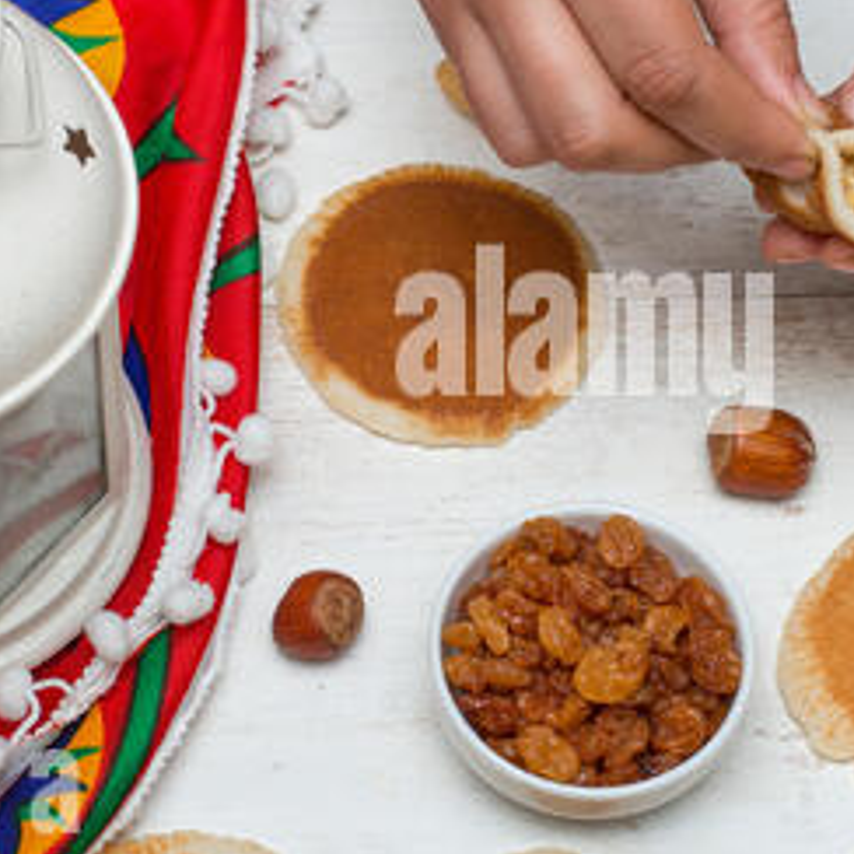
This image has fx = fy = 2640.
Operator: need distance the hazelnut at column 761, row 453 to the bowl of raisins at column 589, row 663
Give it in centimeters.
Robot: 6.9 cm
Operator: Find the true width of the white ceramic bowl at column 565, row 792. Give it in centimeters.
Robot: 6.8 cm
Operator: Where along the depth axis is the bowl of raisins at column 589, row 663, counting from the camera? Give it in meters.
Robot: 0.570 m
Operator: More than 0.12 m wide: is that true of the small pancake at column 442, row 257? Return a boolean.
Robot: false
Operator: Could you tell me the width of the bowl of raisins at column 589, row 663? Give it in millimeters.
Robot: 70 mm
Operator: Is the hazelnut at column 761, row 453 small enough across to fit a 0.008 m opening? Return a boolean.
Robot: false
